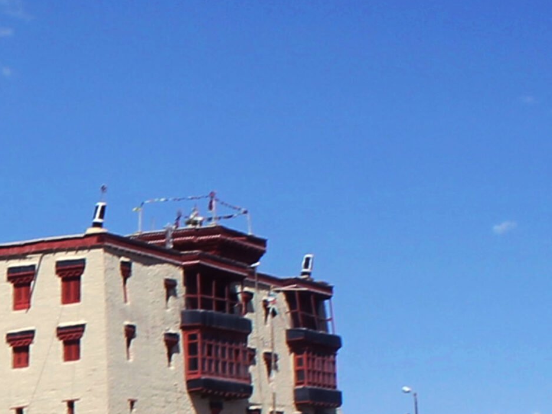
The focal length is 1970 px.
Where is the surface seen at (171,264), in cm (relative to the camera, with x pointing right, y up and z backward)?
(-399, -219, -7520)

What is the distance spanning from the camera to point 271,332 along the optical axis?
79.7 meters

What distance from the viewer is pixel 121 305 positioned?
72205mm

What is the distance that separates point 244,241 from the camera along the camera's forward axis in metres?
80.0

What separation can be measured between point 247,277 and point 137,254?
19.5 feet

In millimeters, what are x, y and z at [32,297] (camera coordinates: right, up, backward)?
(-9023, -3353, -72641)

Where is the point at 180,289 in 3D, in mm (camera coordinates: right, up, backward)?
(-3633, -3166, -75263)

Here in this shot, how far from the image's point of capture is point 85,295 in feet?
236

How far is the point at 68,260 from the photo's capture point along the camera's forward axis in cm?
7241

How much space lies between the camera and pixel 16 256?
7325 cm

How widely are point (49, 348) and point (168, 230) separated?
356 inches

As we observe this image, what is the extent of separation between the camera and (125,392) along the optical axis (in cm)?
7126

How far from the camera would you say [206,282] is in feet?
249

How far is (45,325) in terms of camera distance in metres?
72.1
